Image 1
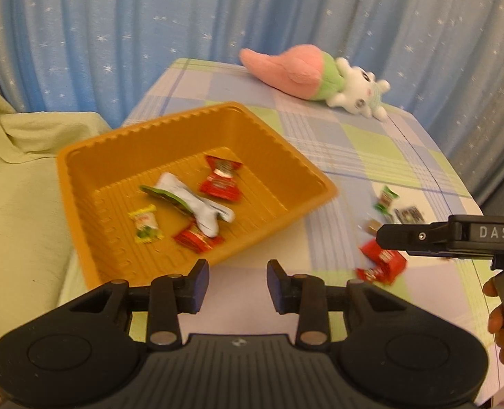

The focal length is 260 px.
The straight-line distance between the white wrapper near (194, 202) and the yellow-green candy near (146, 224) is 60 millimetres.
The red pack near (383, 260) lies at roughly 292 millimetres from the camera.
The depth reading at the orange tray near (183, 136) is 341 millimetres.
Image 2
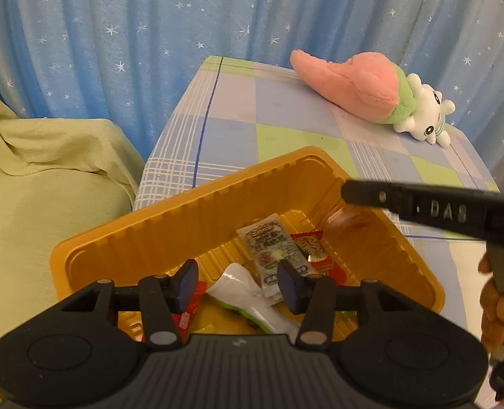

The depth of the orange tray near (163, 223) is 190 millimetres.
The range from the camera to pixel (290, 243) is 218 millimetres.
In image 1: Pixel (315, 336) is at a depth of 62 millimetres.
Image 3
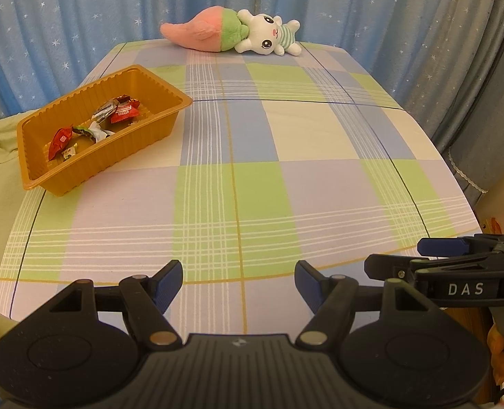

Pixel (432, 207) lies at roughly 366 millimetres from the camera.
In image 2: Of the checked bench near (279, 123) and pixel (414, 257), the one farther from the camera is the checked bench near (279, 123).
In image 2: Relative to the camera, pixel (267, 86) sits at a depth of 461 millimetres.
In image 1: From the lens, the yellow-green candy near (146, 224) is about 264 millimetres away.
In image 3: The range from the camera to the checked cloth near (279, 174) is 370 millimetres.
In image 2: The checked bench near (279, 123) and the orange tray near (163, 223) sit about 269 millimetres from each other.
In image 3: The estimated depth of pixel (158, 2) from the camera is 613 millimetres.
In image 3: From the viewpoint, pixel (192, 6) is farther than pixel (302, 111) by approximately 208 millimetres.
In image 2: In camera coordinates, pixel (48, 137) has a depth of 572 millimetres.
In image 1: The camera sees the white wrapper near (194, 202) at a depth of 282 millimetres.
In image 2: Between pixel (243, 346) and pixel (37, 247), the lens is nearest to pixel (243, 346).
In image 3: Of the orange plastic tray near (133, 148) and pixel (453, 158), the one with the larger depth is pixel (453, 158).
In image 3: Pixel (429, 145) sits 471 millimetres from the camera.
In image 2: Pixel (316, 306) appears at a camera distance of 78 millimetres.
